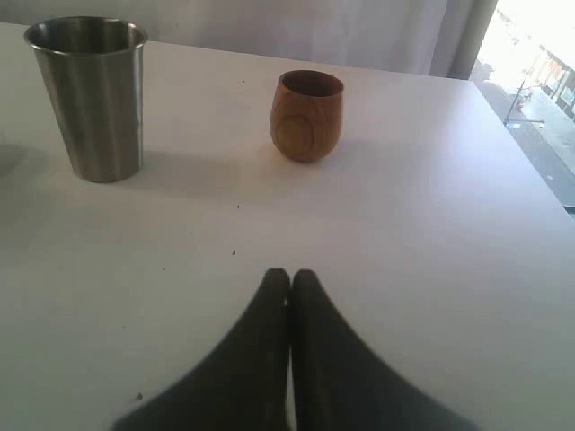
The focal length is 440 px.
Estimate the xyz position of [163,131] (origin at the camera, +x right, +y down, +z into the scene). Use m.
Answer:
(-0.136, -0.072, 0.489)

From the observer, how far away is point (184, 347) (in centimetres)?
27.5

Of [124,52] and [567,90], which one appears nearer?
[124,52]

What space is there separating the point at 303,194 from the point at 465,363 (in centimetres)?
20.0

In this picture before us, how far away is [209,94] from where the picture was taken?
58.2 centimetres

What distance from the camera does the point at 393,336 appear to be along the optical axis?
0.30 meters

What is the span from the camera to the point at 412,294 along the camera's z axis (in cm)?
33.2

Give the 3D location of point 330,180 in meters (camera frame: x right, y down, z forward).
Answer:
(0.044, -0.017, 0.448)

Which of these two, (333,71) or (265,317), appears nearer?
(265,317)

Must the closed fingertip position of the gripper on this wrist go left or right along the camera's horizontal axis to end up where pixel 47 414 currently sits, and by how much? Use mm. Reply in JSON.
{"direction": "left", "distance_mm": 127}

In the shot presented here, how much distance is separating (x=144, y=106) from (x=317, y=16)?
34.1 centimetres

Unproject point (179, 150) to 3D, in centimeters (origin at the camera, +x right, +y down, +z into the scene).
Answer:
(-11.2, -4.8, 46.2)

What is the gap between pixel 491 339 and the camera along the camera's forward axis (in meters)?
0.31

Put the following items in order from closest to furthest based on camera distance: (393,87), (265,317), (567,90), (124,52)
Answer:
(265,317) < (124,52) < (393,87) < (567,90)

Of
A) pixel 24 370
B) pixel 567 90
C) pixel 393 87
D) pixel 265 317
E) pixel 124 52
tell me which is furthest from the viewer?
pixel 567 90

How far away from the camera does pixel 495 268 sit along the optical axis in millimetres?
367

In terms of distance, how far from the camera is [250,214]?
0.39 metres

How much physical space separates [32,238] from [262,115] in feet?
0.98

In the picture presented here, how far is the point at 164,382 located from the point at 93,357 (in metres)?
0.05

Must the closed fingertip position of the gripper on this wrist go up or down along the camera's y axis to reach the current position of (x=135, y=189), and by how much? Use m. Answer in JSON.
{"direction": "up", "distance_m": 0.040}

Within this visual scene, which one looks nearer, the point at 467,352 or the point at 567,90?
the point at 467,352

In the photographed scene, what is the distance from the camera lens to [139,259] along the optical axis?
0.33 m

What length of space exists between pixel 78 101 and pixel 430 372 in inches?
12.25

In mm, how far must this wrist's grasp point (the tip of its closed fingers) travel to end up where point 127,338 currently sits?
193

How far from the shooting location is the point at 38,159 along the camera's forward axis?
42.0cm

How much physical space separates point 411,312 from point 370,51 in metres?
0.54

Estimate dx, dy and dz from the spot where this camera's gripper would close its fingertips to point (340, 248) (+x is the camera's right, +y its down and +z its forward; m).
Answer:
(0.044, 0.009, 0.246)
